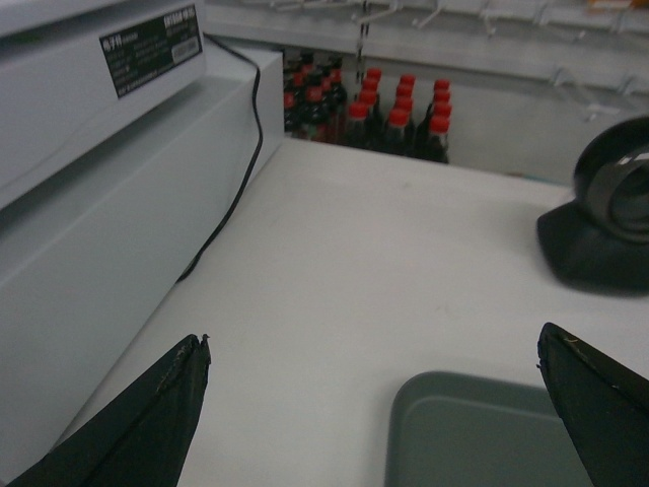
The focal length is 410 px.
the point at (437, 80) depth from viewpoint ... 34 inches.
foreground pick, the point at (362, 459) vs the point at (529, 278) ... The point at (362, 459).
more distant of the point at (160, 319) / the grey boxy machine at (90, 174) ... The point at (160, 319).
